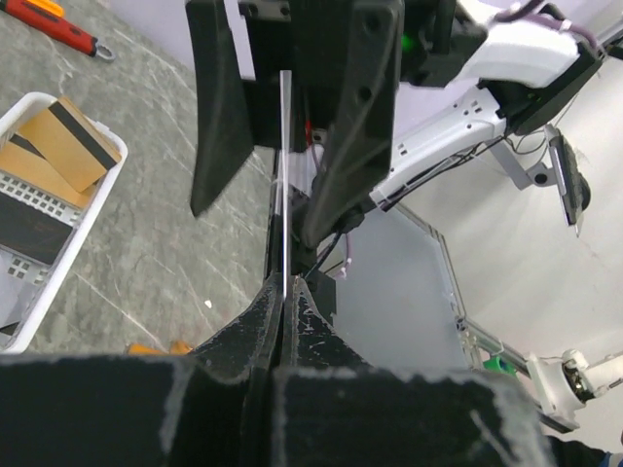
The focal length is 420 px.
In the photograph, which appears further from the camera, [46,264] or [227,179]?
[46,264]

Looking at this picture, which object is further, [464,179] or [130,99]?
[464,179]

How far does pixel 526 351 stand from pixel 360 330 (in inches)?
72.45

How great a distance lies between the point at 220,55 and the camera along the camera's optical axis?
0.772 feet

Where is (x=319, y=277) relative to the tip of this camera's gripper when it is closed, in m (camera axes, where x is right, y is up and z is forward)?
(0.020, -0.050, 0.497)

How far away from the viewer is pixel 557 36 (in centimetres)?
42.8

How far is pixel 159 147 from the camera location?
0.56 m

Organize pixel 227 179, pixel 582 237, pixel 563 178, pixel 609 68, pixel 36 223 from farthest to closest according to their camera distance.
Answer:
pixel 582 237 > pixel 609 68 > pixel 563 178 > pixel 36 223 > pixel 227 179

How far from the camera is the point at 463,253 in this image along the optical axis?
1447mm

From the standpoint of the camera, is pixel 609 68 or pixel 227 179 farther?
pixel 609 68

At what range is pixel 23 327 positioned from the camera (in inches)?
11.83

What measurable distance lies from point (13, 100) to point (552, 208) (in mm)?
1371

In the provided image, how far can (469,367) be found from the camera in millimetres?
852

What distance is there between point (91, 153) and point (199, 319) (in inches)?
8.13

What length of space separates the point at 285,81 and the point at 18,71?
15.25 inches

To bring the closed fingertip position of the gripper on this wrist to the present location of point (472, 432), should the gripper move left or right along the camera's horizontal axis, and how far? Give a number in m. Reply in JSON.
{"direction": "right", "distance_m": 0.020}

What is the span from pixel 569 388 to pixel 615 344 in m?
1.46

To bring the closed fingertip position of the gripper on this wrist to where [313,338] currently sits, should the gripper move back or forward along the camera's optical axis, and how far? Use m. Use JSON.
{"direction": "back", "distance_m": 0.060}

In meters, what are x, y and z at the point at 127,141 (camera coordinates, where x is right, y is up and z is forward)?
(-0.232, 0.116, 0.524)

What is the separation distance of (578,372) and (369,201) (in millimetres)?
766

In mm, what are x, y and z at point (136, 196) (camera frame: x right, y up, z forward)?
(-205, 44, 489)

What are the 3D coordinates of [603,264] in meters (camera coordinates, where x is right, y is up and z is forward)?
(1.085, -0.114, 1.562)

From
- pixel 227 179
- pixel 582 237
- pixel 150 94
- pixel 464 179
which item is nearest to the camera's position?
pixel 227 179

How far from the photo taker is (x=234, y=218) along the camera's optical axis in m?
0.59

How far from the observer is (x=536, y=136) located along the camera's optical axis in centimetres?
88.4

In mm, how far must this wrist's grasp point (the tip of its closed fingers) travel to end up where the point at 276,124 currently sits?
159

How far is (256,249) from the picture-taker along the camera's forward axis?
1.931 feet
